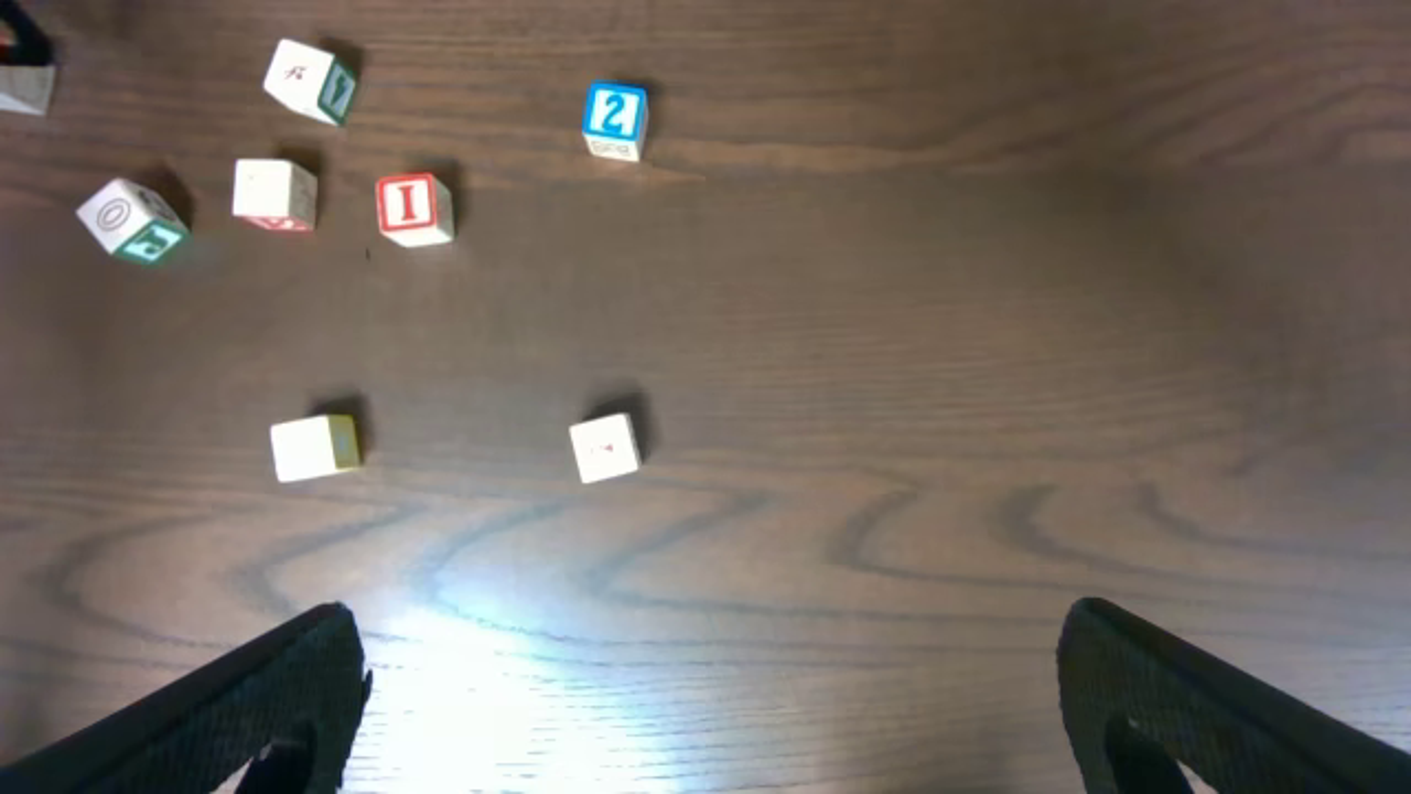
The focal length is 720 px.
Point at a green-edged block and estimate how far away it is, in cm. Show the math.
Pixel: (155, 241)
Edge pixels: (131, 260), (174, 226)
Size in pixels = √((174 − 131)² + (260 − 226)²) = 55 px
Actual size ≈ 3.0 cm
Depth = focal length × actual size ÷ size in pixels = 720 × 3.0 ÷ 55 = 39.3 cm
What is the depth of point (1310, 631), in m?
0.397
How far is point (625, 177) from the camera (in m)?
0.409
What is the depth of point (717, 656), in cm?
39.7
